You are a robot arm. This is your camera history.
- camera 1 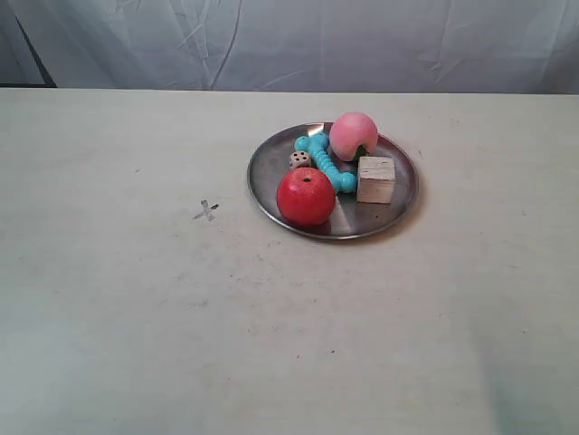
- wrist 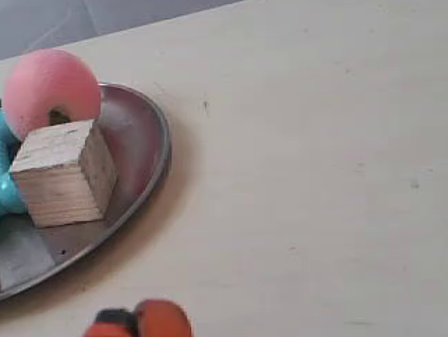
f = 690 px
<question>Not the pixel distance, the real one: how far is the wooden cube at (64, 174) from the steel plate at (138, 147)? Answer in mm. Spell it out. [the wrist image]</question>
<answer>Ninety-one millimetres.</answer>
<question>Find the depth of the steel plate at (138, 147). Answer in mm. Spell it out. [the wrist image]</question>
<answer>Five hundred ten millimetres.</answer>
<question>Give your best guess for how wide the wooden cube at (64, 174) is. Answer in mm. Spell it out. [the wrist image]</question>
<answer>Sixty-nine millimetres.</answer>
